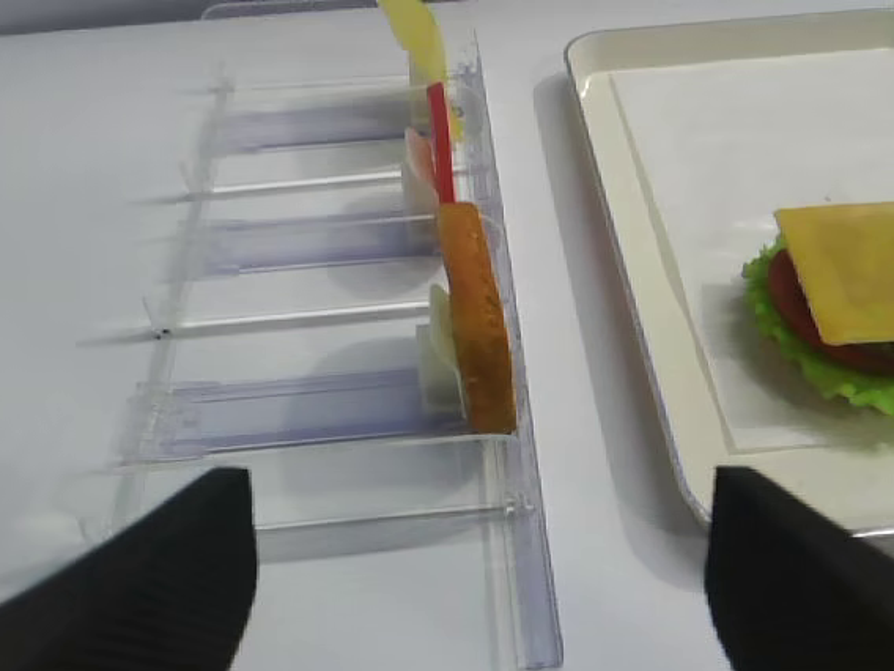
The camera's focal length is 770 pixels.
fingertip plane to the tray at (721, 125): 39.3 centimetres
planar fingertip move to the tray at (721, 125): 15.3 centimetres right, 2.0 centimetres up
the cheese at (890, 271) depth: 33.3 centimetres
L/R of the cheese at (890, 271) w.r.t. gripper: Right
